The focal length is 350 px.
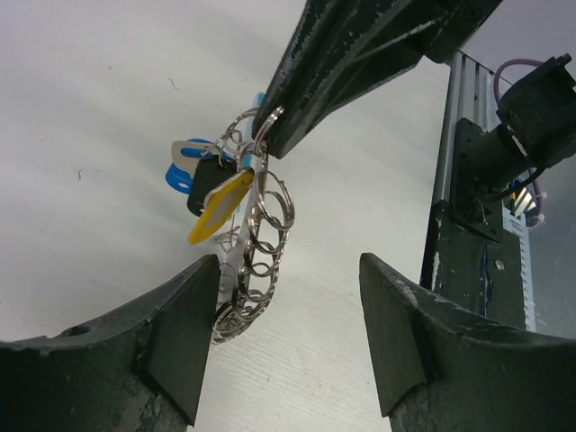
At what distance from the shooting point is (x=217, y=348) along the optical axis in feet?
0.801

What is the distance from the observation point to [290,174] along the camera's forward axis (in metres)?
0.347

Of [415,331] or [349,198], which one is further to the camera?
[349,198]

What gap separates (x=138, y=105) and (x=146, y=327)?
0.972 feet

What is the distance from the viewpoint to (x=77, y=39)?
0.335 metres

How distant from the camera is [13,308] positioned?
0.214 m

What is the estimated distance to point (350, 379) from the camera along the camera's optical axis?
269 mm

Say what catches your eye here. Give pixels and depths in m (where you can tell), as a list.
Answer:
- blue tag (180, 175): 0.173 m
- keyring (261, 234)
- flat black key (207, 180): 0.150 m
- glossy yellow tag (220, 207): 0.139 m

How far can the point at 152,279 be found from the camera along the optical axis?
0.825 feet

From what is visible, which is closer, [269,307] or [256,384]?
[256,384]

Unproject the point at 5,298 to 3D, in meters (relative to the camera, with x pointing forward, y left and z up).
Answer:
(0.215, 0.178, -0.051)

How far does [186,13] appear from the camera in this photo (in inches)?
16.22

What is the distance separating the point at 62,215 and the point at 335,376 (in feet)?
0.765

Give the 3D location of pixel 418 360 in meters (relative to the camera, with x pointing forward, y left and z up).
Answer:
(0.078, -0.028, -0.032)

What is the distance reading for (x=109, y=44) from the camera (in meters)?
0.346

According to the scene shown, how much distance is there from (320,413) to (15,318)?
0.682ft

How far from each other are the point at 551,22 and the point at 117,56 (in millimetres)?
649

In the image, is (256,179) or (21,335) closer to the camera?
(256,179)
